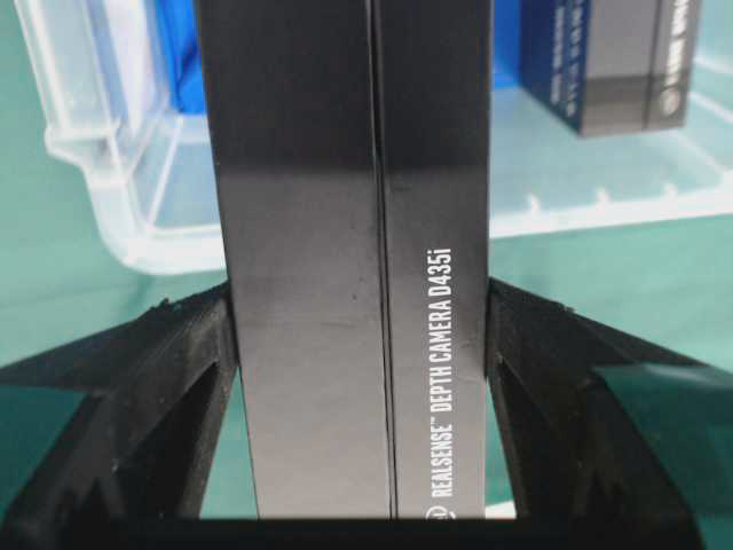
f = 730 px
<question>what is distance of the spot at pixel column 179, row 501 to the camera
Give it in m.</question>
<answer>0.126 metres</answer>
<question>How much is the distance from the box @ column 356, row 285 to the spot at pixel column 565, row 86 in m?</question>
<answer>0.238 metres</answer>
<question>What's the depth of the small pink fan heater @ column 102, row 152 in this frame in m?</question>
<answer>not found</answer>
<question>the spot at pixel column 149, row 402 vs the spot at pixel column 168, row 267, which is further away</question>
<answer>the spot at pixel column 168, row 267</answer>
